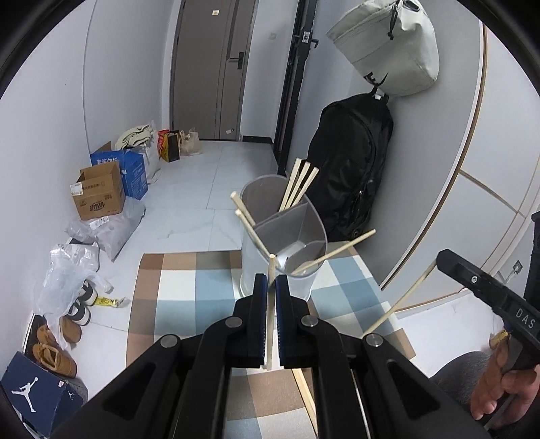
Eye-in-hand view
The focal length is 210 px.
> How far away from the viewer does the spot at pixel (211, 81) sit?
Roughly 183.8 cm from the viewpoint.
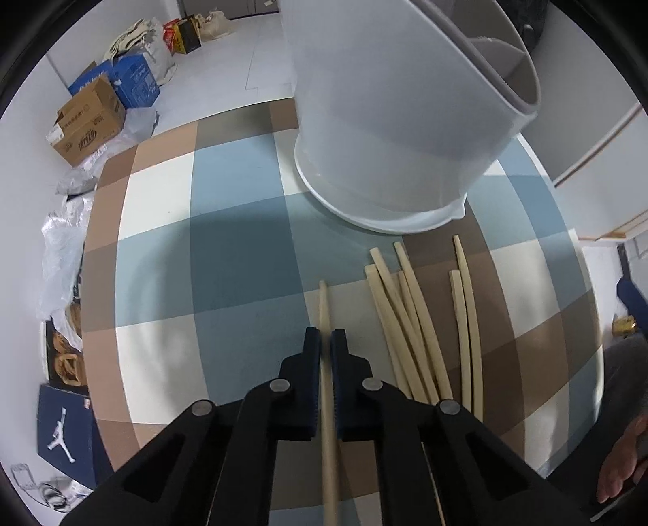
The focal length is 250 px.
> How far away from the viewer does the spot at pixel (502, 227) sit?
Roughly 16.0 cm from the viewpoint.
